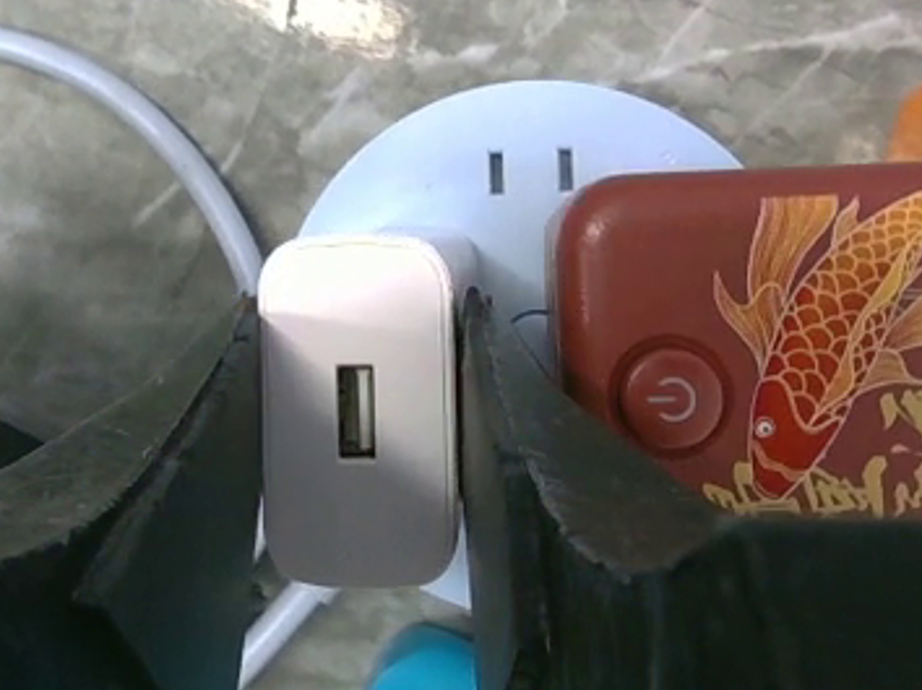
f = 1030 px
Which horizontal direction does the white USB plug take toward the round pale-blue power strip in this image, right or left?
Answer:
Right
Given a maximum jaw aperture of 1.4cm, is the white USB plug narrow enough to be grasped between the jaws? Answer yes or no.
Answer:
No
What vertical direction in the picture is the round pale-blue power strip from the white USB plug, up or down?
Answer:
Up
